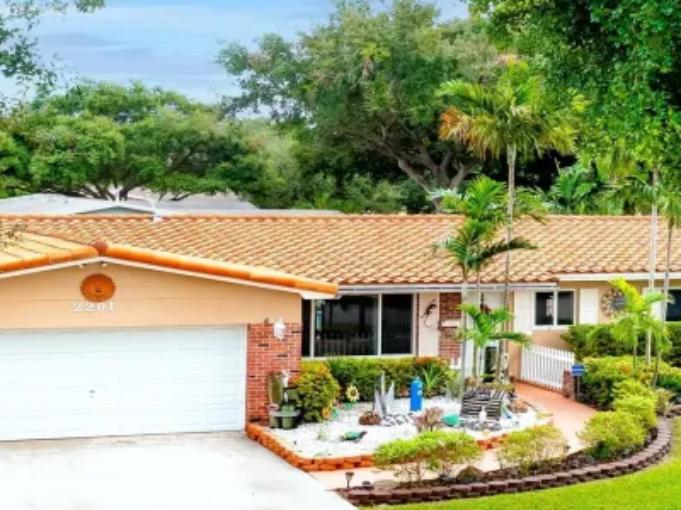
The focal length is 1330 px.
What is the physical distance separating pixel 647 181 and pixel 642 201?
1154 millimetres

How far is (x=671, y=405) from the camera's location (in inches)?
952

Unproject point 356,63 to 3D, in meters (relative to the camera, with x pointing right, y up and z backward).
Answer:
(0.63, 7.42, -51.69)

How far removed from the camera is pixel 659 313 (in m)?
27.6

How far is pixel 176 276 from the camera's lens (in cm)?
2110

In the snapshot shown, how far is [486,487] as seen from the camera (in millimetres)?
17607

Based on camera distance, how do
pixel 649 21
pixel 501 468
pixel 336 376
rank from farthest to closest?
pixel 336 376, pixel 501 468, pixel 649 21

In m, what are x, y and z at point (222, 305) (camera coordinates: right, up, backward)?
(-1.89, -0.80, -21.36)

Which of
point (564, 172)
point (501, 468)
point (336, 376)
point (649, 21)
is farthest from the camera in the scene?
point (564, 172)

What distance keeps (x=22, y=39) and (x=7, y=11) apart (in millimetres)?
296

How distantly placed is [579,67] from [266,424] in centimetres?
976

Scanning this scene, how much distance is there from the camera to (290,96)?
60.6 meters

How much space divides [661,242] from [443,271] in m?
6.62

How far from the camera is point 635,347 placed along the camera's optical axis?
82.4 feet

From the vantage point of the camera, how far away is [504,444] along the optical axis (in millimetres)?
18320

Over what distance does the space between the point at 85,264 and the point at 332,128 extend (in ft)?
110

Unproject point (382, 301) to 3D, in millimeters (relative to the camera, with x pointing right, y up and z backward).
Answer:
(785, -880, -25036)

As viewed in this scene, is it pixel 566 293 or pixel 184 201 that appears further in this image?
pixel 184 201

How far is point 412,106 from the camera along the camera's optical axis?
167 ft

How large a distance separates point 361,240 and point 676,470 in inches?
384

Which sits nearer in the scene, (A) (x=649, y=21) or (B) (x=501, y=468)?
(A) (x=649, y=21)

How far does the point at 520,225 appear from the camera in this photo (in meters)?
29.7
